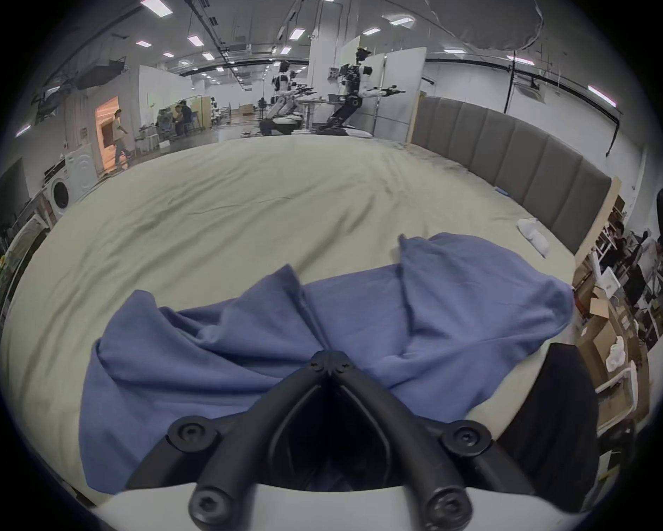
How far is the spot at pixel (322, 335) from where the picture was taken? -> 14.5 centimetres
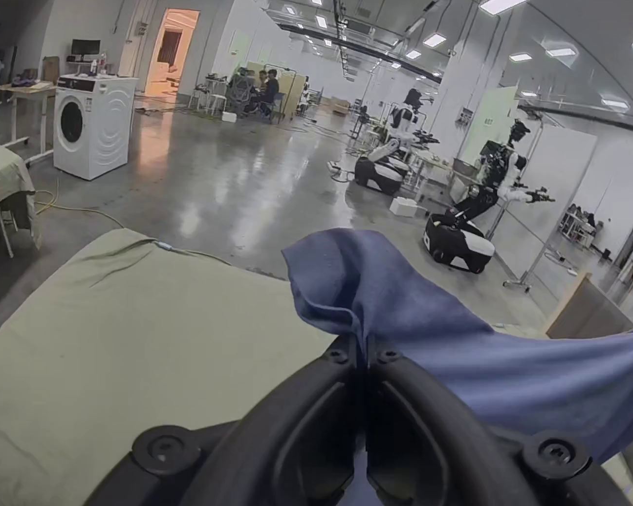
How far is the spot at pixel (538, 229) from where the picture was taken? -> 225.2 centimetres
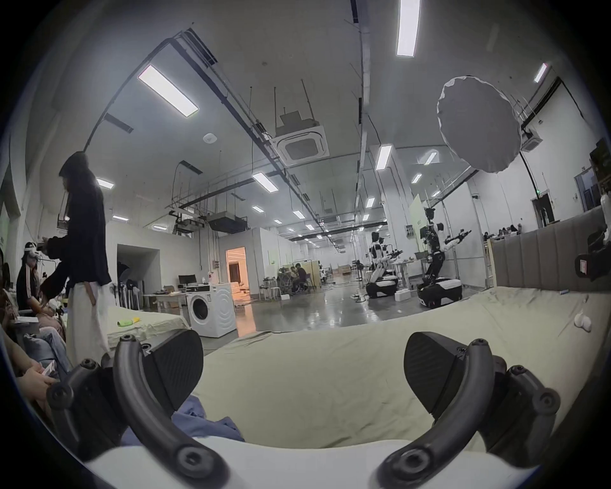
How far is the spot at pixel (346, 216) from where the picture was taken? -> 916.3 centimetres
